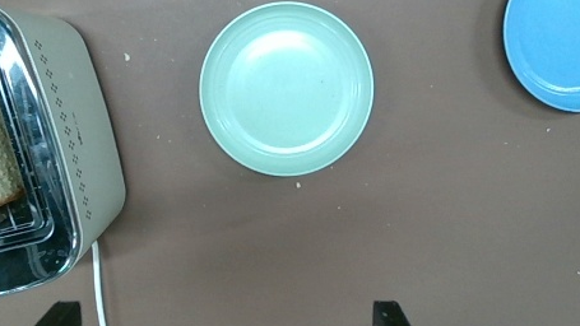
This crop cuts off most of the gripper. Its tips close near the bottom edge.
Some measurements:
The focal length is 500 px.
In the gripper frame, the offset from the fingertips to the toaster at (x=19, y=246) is 20 centimeters left, 6 centimeters down and 25 centimeters forward.
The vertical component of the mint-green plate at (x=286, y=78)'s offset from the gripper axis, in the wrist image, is 8 centimeters up.
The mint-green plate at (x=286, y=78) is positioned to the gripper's right.
